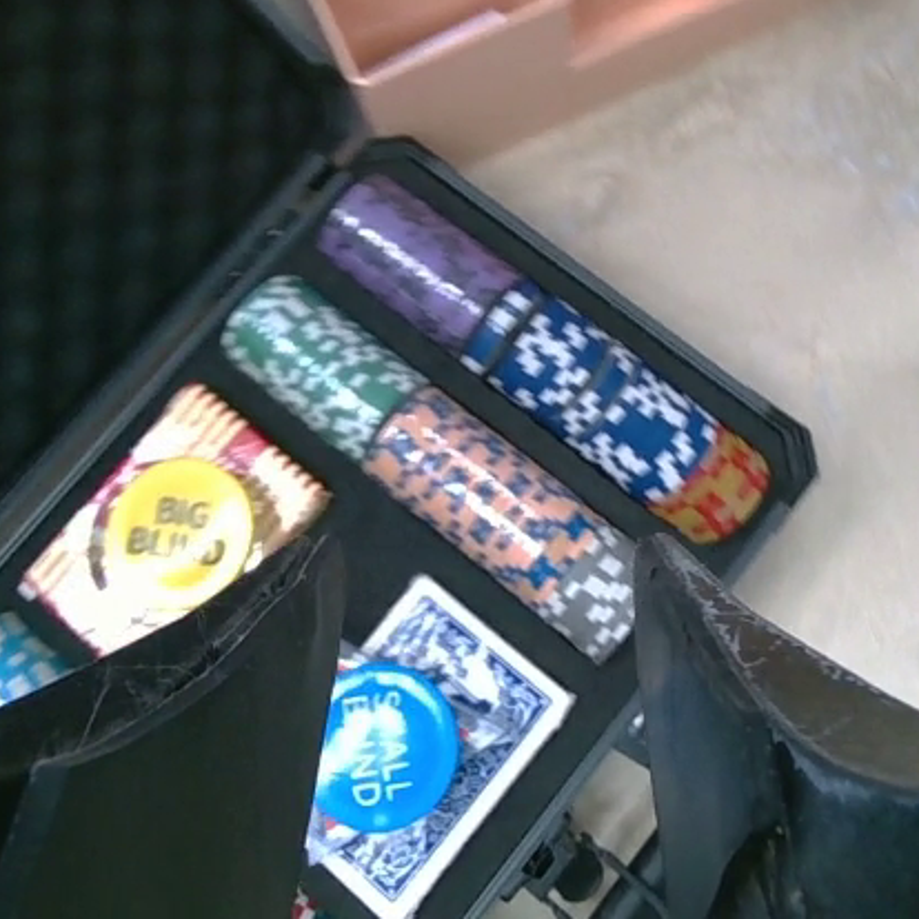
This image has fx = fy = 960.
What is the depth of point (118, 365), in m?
0.35
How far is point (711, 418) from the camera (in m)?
0.33
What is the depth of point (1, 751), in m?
0.07
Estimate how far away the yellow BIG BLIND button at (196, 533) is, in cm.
32.4
